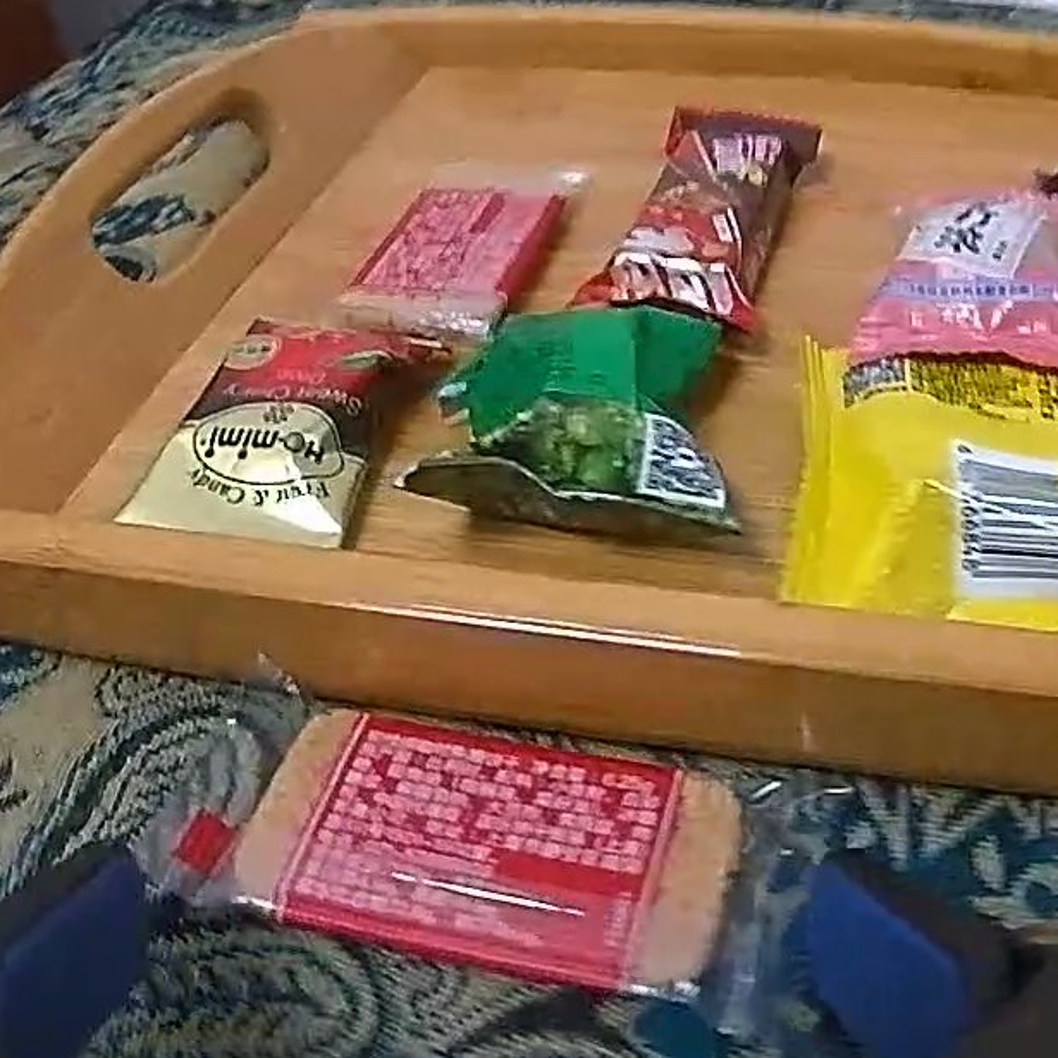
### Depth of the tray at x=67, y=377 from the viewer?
roughly 24.2 cm

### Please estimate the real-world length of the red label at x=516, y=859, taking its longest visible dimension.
roughly 4.8 cm

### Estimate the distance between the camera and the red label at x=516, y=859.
roughly 16.8 cm

